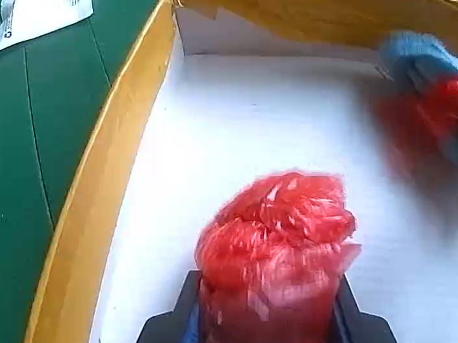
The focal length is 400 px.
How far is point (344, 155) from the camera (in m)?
0.163
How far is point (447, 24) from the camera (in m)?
0.163
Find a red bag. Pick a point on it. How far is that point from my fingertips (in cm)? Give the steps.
Where the fingertips would meet: pixel (264, 283), depth ≈ 13.1 cm
Red bag: pixel (280, 253), depth ≈ 9.8 cm
Ahead = object depth - fingertip depth = 9.8 - 13.1 = -3.3 cm
Right of the fingertips ≈ 0.4 cm
Down from the fingertips ≈ -1.7 cm
Distance = √(ahead² + right² + down²) = √((-3.3)² + 0.4² + (-1.7)²) = 3.7 cm
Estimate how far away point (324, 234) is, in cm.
10.2
